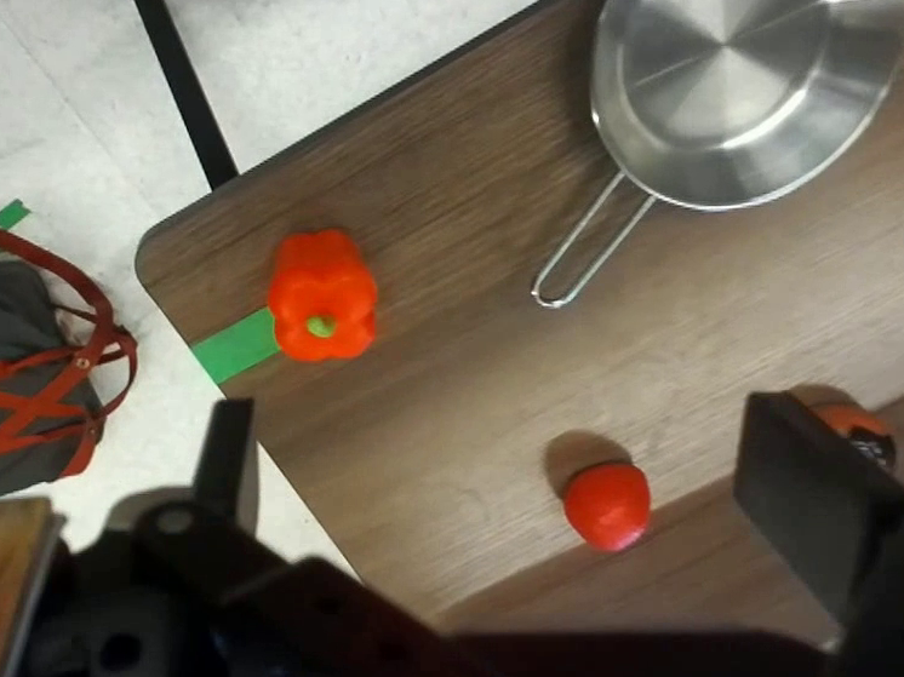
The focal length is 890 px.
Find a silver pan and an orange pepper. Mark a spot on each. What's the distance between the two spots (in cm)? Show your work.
Silver pan: pixel (737, 55), depth ≈ 38.8 cm
Orange pepper: pixel (321, 293), depth ≈ 36.0 cm
Difference across the image ≈ 20.9 cm
Depth difference = 38.8 - 36.0 = 2.8 cm
Straight-line distance = √(difference across the image² + depth difference²) = √(20.9² + 2.8²) = 21.1 cm
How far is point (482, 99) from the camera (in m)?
0.389
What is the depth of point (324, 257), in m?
0.373
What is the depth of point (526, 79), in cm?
38.8
